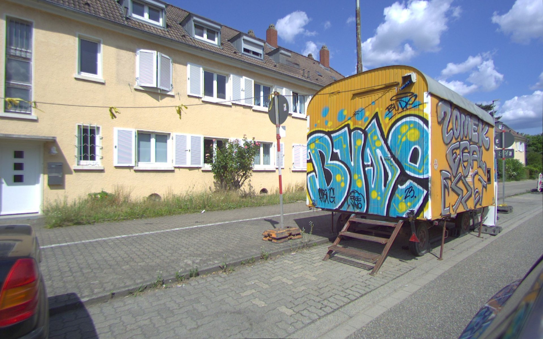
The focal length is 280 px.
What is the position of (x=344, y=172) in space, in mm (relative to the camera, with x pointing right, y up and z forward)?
(1446, -113, 5263)

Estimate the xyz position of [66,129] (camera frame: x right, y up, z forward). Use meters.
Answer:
(-6.48, 1.14, 9.01)

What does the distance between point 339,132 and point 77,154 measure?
8.62 m

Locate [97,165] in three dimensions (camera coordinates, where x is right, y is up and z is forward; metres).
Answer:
(-5.77, 0.01, 9.51)

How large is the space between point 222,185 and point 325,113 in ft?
26.0

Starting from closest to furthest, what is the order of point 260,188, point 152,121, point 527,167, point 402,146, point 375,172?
1. point 402,146
2. point 375,172
3. point 152,121
4. point 260,188
5. point 527,167

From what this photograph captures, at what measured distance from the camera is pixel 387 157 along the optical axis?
4620mm

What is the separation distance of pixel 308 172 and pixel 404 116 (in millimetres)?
2213

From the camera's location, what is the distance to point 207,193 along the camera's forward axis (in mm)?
10511

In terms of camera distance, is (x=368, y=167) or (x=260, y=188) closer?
(x=368, y=167)

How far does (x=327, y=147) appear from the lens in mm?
5598

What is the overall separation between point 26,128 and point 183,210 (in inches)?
206

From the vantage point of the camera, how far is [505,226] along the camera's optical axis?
279 inches

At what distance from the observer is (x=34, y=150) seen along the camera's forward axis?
8656 millimetres

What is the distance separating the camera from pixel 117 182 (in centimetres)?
993

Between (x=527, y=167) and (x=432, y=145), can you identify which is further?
(x=527, y=167)

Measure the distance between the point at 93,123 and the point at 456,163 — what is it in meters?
10.4

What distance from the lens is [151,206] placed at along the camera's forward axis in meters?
8.53

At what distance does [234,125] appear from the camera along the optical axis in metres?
13.1

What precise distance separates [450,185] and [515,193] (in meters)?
16.4

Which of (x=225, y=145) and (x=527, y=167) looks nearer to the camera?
(x=225, y=145)

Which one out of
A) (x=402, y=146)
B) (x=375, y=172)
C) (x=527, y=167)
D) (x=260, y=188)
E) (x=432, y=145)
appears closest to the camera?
(x=432, y=145)

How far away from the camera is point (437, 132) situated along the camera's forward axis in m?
4.29
